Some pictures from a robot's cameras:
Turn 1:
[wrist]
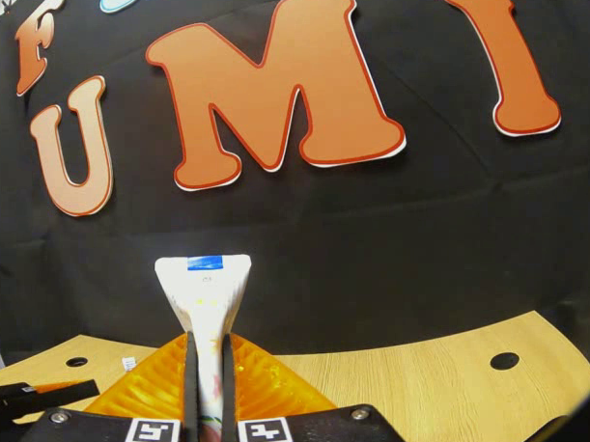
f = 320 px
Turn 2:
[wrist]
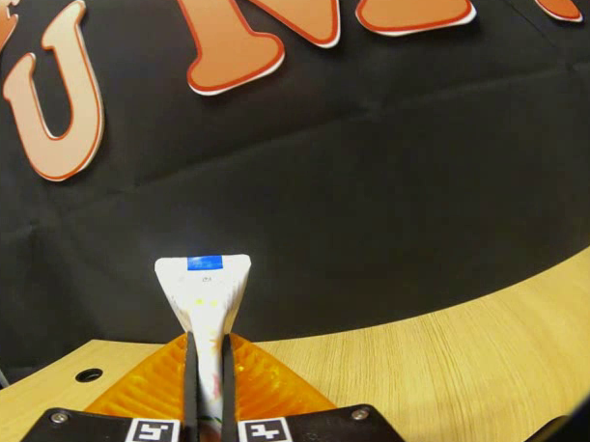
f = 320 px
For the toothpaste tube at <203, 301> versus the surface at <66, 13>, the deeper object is the surface at <66, 13>.
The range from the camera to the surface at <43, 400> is 29 cm.
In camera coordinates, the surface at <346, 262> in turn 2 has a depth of 35 cm.
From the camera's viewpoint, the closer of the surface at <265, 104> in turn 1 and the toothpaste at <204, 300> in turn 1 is the toothpaste at <204, 300> in turn 1.
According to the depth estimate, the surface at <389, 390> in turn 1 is 36 cm from the camera.
